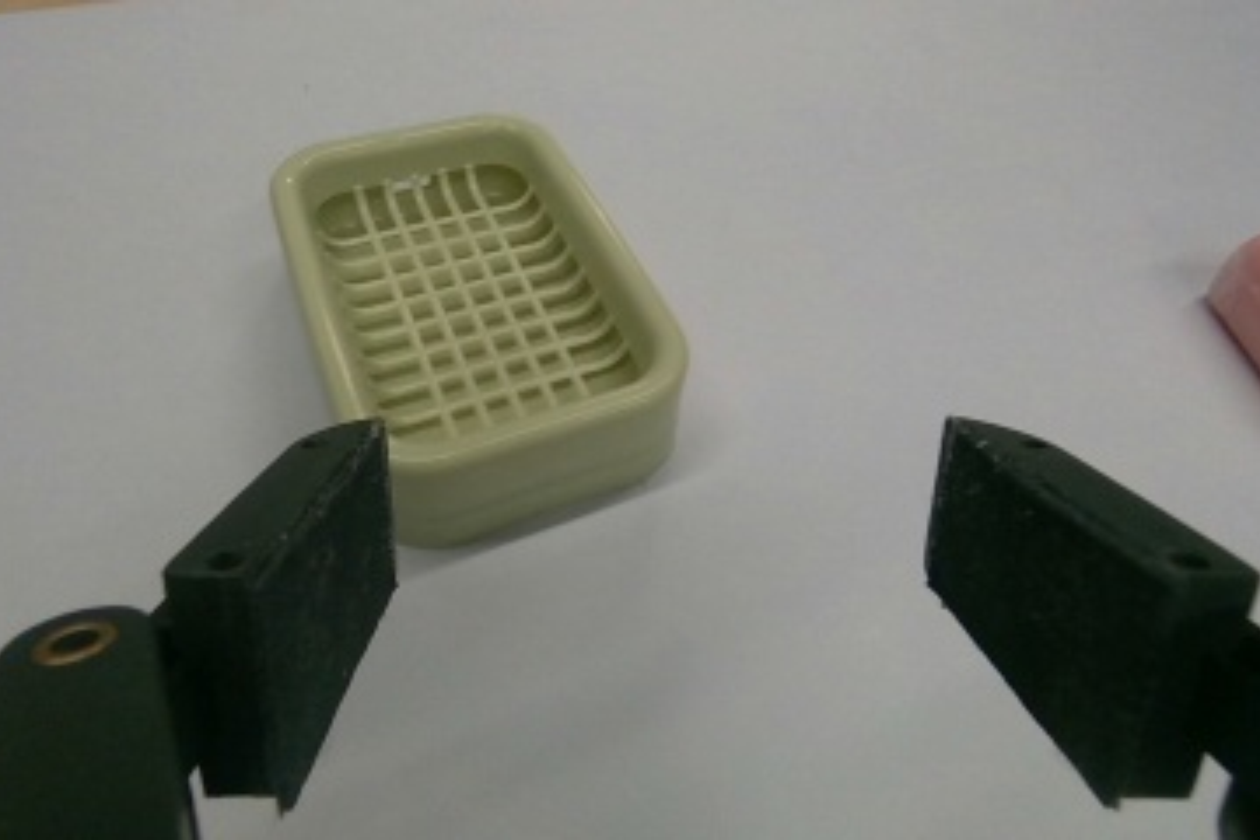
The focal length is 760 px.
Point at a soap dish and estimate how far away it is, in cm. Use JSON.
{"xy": [495, 330], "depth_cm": 20.4}
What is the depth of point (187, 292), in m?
0.229
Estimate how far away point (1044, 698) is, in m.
0.078
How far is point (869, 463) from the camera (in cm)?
20.6
